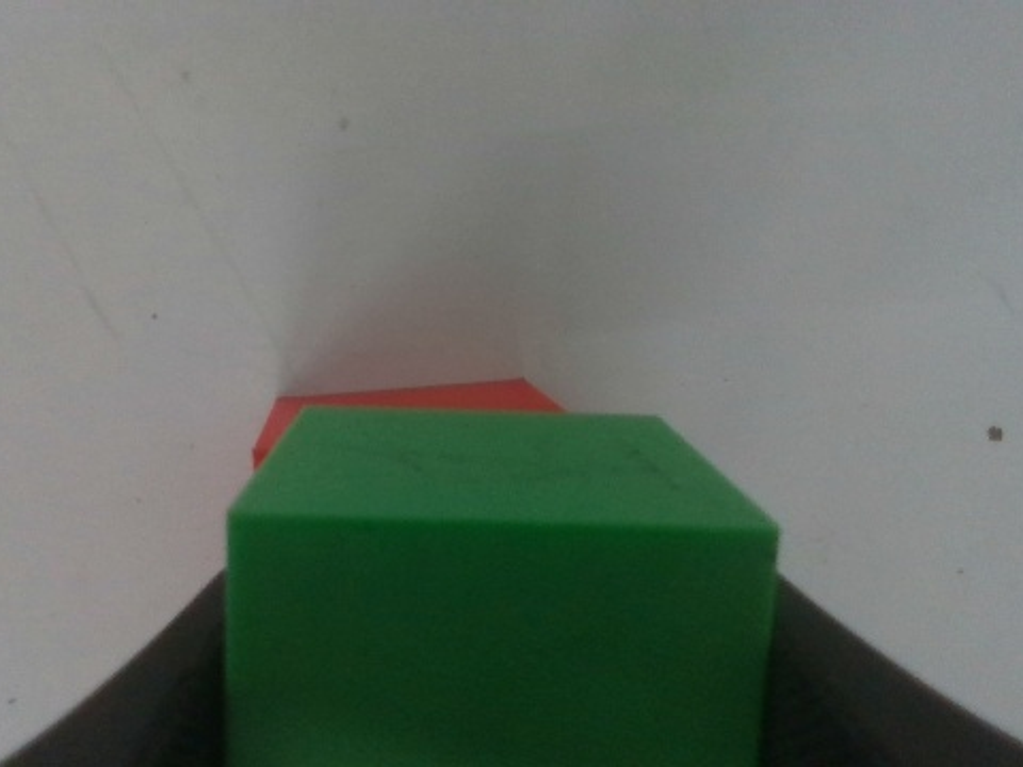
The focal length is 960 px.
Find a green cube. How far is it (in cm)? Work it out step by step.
Pixel: (501, 576)
Endpoints: (229, 586), (776, 586)
Size in the image = 776 - 229 = 547 px
Actual size ≈ 5.6 cm
Depth = focal length * actual size / size in the image = 960 * 5.6 / 547 = 9.8 cm
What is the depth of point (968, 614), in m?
0.211
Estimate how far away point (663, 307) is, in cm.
19.4
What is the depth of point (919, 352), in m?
0.202
